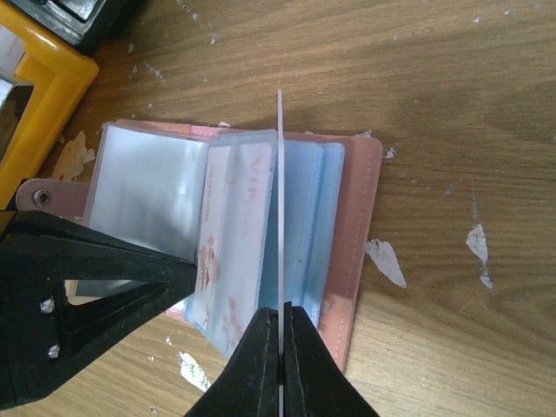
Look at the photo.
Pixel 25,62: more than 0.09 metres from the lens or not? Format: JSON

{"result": true}

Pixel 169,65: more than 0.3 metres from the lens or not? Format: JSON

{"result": false}

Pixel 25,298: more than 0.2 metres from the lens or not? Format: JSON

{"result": false}

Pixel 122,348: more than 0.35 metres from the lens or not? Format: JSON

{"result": false}

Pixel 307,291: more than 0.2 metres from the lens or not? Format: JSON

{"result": false}

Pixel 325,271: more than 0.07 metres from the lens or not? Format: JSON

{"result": true}

